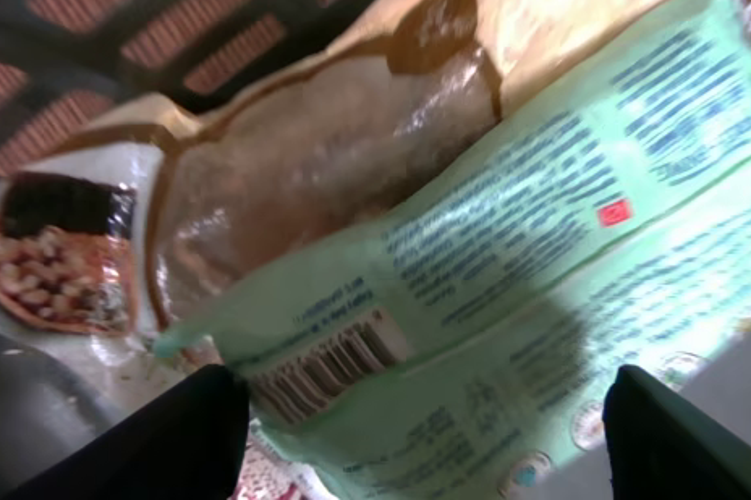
Input: how do i move the hand so it points straight at the teal packet at (x=429, y=338), left/right and up/down
Use cm. No need to be exact.
Output: Right: 0 cm; up: 1 cm.
Input: what is distance of the teal packet at (x=429, y=338) to the camera
Use cm. No need to be exact.
Output: 9 cm.
